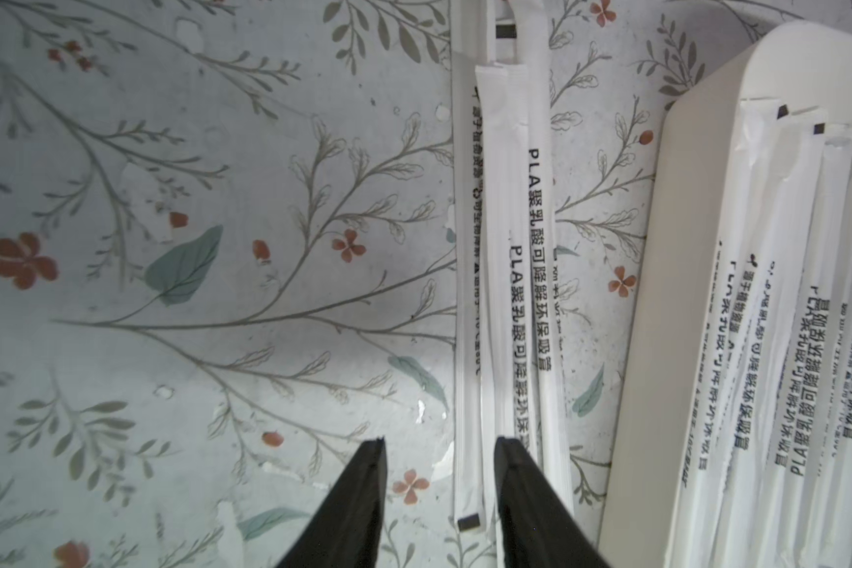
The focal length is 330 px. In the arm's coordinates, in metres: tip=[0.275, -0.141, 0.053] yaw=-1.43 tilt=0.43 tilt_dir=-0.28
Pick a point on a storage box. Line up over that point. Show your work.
Storage box: at (811, 65)
Going straight down, the gripper lands at: (429, 389)
Error right in the picture ≈ 0.152 m
Error up in the picture ≈ 0.124 m
Picture right, in the arm's axes = (cos(yaw), sin(yaw)) = (cos(-1.43), sin(-1.43)) = (0.140, -0.990)
Picture up, in the arm's axes = (-sin(yaw), cos(yaw)) = (0.990, 0.140)
Move = error right * picture right + error up * picture up = 0.152 * (0.140, -0.990) + 0.124 * (0.990, 0.140) = (0.144, -0.133) m
New position = tip + move = (0.275, -0.141) + (0.144, -0.133) = (0.419, -0.274) m
Length of the move = sqrt(0.144^2 + (-0.133)^2) = 0.196 m
Lined up before moving (within 0.02 m)? 0.196 >= 0.02, so no
